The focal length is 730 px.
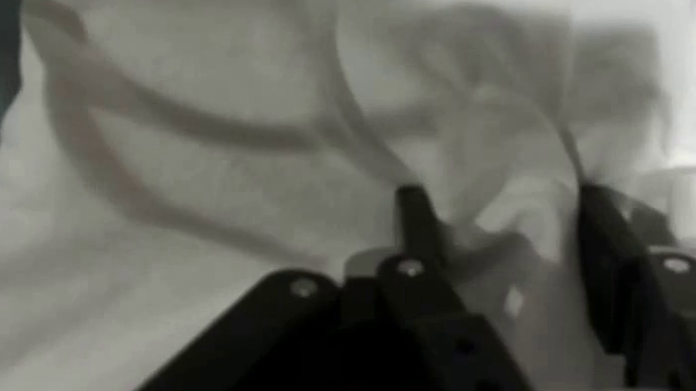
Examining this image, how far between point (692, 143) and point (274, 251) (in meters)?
0.089

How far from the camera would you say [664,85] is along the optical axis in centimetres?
14.2

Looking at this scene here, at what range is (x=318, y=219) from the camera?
0.150 m

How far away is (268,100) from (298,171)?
16 mm

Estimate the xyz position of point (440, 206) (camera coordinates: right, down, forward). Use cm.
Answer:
(1.9, 0.2, 14.5)

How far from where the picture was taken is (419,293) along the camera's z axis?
0.396 feet

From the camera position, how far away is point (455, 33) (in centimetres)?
13.9

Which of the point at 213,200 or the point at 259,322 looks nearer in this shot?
the point at 259,322

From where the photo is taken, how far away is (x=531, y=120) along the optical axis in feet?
0.466

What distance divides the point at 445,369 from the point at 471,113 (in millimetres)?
64

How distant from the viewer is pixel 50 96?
15.6 centimetres

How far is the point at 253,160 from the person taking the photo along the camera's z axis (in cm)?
15.0

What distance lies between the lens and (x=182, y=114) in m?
0.149

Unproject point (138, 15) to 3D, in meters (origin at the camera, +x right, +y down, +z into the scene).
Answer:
(-0.043, -0.037, 0.148)

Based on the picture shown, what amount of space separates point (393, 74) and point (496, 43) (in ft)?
0.069

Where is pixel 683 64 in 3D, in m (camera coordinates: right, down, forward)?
(0.073, -0.028, 0.154)

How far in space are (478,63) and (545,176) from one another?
26 millimetres

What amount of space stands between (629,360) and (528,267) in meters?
0.026

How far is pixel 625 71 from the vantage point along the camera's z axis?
14.1 centimetres

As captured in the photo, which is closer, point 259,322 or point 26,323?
point 259,322

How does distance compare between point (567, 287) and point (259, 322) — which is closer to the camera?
point (259, 322)
